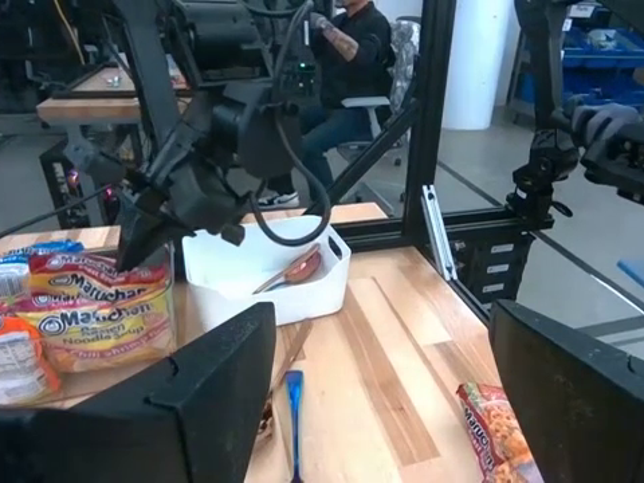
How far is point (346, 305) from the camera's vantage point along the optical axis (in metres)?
0.598

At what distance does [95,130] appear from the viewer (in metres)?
1.911

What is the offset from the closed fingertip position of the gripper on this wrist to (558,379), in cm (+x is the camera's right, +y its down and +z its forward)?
(2.6, 0.5, -3.3)

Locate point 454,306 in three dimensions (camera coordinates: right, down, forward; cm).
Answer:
(18.5, 9.1, 59.5)

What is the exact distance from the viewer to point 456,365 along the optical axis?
19.38 inches

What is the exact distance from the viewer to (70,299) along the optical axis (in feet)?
1.414

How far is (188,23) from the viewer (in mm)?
380

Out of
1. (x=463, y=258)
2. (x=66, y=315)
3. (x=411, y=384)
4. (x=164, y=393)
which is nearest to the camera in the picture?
(x=164, y=393)

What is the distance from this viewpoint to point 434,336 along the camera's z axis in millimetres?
539

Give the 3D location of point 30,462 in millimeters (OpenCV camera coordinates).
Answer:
(-24, 18, 37)

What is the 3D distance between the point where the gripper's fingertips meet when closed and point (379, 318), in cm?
47.3

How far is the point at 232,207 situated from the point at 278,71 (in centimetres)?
12.5

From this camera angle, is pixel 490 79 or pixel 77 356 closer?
pixel 77 356

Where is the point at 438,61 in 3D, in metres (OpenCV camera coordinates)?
(0.163, -0.253, 0.600)

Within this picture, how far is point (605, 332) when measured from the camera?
6.328 ft

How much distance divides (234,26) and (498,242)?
600 millimetres

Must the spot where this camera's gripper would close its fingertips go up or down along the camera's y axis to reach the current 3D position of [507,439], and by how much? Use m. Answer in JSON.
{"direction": "down", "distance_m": 0.145}

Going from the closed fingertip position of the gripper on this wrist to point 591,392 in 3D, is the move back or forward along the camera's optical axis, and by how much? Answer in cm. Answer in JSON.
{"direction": "back", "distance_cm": 4.2}

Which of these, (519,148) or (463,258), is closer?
(463,258)

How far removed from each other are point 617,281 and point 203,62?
260.3 cm

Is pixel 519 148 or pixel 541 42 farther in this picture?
pixel 519 148

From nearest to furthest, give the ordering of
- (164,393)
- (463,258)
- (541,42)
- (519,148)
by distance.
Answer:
(164,393), (541,42), (463,258), (519,148)

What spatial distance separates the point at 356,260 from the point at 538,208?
0.374 meters

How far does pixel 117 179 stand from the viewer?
383mm

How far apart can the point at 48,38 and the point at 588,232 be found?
15.582 feet

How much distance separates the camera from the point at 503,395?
15.37 inches

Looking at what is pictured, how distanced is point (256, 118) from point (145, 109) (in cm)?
27.8
